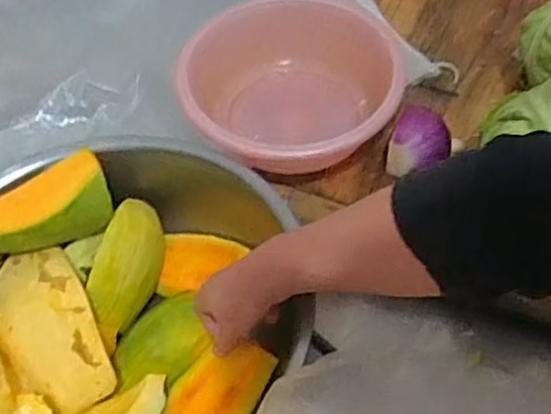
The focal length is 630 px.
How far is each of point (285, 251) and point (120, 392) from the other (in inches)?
10.13

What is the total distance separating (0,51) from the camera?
880mm

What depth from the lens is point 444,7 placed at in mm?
874

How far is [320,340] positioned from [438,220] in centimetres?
27.4

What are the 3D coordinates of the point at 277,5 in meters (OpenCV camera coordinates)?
(0.004, -0.232, 0.750)

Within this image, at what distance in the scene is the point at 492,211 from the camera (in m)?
0.407

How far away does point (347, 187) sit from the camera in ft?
2.260

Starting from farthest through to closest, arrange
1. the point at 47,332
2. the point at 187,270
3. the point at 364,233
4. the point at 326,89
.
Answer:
the point at 326,89, the point at 187,270, the point at 47,332, the point at 364,233

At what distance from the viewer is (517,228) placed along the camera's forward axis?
0.406 metres

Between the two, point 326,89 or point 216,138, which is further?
point 326,89

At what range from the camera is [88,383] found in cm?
59.5

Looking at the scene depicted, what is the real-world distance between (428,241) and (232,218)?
308 millimetres

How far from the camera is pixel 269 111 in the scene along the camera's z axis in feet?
2.394

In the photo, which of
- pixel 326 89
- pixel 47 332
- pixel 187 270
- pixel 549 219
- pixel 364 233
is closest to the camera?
pixel 549 219

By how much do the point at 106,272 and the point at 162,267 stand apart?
6.0 cm

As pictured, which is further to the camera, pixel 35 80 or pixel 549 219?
pixel 35 80

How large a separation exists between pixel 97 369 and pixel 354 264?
28.9cm

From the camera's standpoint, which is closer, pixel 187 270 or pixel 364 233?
pixel 364 233

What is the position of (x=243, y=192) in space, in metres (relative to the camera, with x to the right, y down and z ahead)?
(-0.033, -0.015, 0.670)

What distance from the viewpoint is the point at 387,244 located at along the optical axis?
437 millimetres

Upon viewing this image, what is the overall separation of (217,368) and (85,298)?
0.144m

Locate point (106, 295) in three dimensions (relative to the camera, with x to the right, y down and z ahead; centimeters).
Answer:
(-16.7, 8.8, 64.0)

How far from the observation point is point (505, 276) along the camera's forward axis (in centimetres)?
41.6
